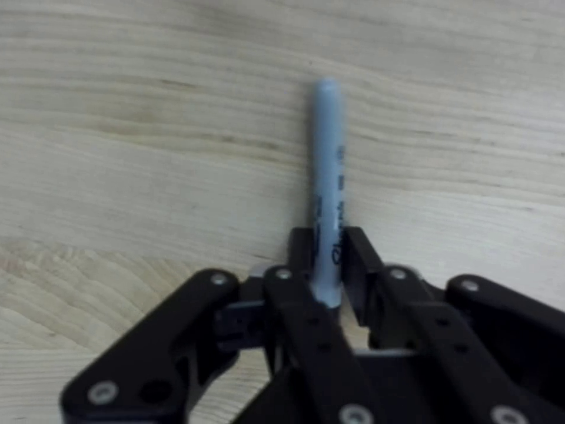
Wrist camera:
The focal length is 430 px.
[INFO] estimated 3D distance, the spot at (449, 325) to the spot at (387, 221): 81mm
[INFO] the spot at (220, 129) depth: 158mm
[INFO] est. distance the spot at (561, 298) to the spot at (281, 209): 132mm
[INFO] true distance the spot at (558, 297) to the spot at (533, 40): 109mm
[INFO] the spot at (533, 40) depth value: 172mm
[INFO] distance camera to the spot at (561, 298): 200mm
